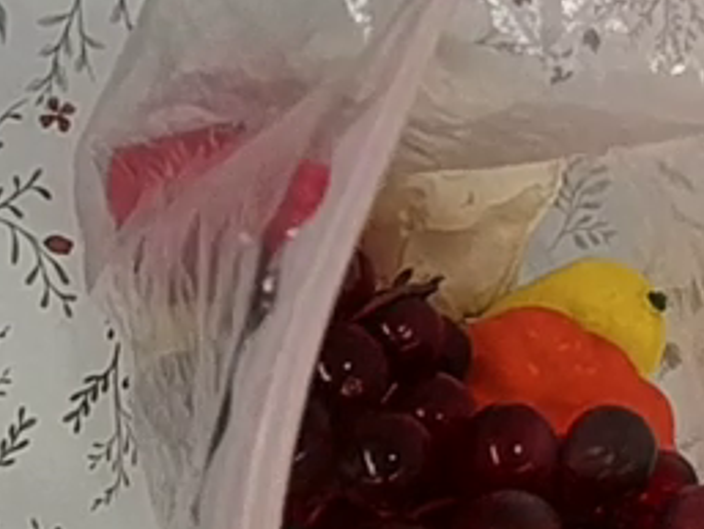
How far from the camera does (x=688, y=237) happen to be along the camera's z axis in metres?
0.393

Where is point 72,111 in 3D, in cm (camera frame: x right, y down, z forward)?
(-11.4, -6.2, 36.6)

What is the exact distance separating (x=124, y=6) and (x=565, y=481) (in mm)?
286

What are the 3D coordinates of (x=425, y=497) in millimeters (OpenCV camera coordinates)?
(14, 45, 176)

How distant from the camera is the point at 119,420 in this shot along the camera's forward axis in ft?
1.141

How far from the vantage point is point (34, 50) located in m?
0.368

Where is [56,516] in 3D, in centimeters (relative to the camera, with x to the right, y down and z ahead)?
(-11.1, 9.9, 33.8)

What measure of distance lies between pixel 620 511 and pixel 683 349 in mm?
230

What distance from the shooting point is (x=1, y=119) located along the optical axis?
36.1cm

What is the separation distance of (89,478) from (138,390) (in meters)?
0.039

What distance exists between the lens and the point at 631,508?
17.4 cm

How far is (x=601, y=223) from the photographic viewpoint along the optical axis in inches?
15.29

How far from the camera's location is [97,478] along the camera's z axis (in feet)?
1.124

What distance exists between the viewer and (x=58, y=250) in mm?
355

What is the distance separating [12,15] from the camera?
1.211 ft
